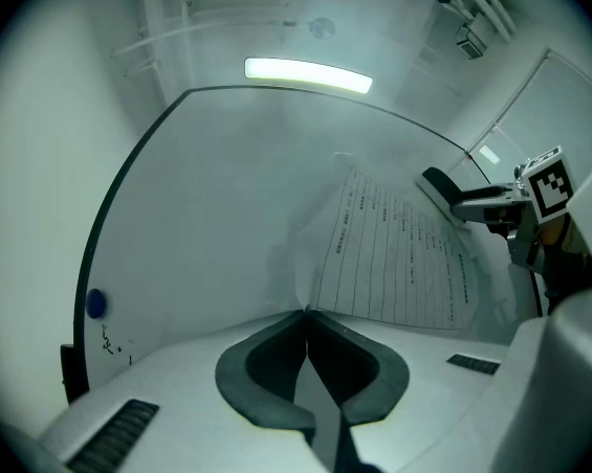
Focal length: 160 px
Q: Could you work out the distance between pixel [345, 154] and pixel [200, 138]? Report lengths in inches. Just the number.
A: 9.2
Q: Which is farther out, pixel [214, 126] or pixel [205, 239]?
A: pixel [214, 126]
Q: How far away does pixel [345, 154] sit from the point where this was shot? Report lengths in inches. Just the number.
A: 9.0
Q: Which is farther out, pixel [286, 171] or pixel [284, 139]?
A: pixel [284, 139]
